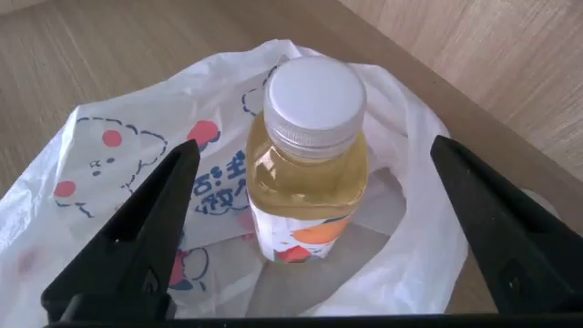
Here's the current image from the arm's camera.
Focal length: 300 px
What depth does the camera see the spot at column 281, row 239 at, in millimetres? Approximately 172 mm.
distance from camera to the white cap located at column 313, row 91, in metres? 0.105 m or so.
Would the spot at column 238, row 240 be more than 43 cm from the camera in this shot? nope
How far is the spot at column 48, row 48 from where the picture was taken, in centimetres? Around 36.5 cm.
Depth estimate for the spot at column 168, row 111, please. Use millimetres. 196 mm, roughly.
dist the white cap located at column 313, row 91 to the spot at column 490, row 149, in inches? Estimated: 11.3 in.
